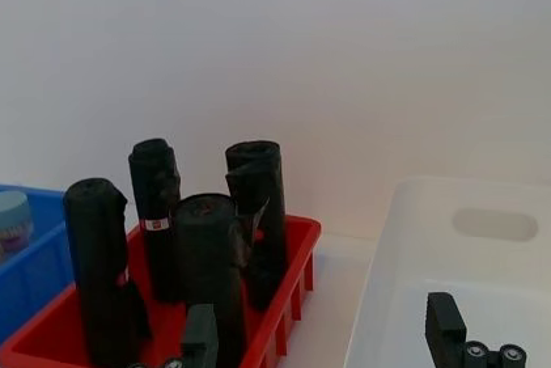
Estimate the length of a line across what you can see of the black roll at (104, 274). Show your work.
Actual span: about 3.6 cm
Opposite edges: (76, 280), (127, 271)
Apparent span = sqrt((127 - 76)^2 + (280 - 271)^2) = 52 px
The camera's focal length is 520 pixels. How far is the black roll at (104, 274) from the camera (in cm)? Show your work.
Depth = focal length * actual span / apparent span = 520 * 3.6 / 52 = 36.0 cm
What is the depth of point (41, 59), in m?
0.647
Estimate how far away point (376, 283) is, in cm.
39.6
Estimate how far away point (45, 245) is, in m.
0.482
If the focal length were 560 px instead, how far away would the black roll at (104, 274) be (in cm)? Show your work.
Depth = focal length * actual span / apparent span = 560 * 3.6 / 52 = 38.8 cm
